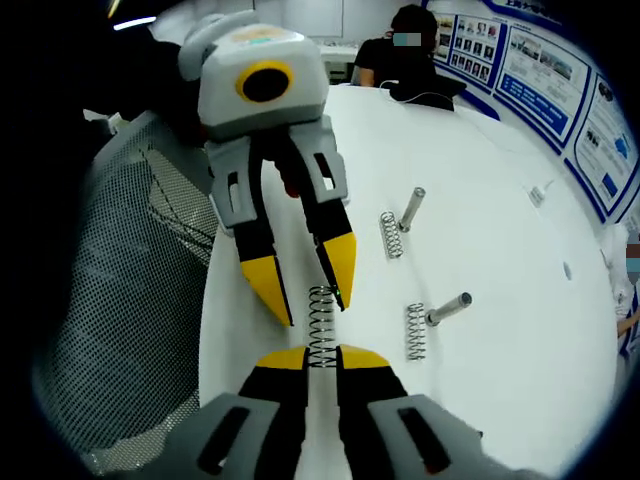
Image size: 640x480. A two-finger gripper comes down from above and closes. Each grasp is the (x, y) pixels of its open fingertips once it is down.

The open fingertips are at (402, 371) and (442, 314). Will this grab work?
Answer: No

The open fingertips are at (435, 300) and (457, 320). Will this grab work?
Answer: Yes

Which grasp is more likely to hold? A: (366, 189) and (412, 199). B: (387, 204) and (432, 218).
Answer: B

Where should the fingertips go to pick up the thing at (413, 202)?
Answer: [[390, 205], [429, 217]]

